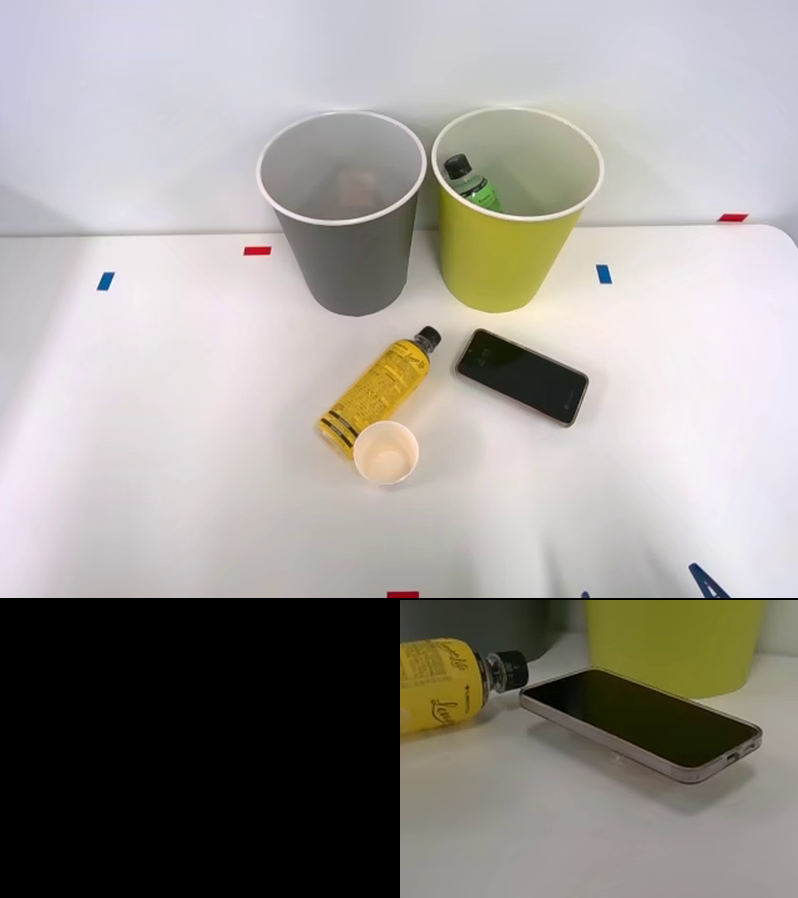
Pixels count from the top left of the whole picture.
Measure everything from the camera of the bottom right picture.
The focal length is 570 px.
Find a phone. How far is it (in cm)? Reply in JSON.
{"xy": [642, 720], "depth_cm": 37.0}
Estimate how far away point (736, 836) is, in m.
0.329
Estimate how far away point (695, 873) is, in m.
0.297
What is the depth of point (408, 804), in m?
0.339
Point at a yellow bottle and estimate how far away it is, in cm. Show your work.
Position in the image: (409, 691)
Endpoints: (424, 641), (436, 730)
Span in the image = sqrt((436 - 424)^2 + (730 - 641)^2) = 90 px
True span ≈ 6.4 cm
Distance = focal length * true span / span in the image = 570 * 6.4 / 90 = 40.5 cm
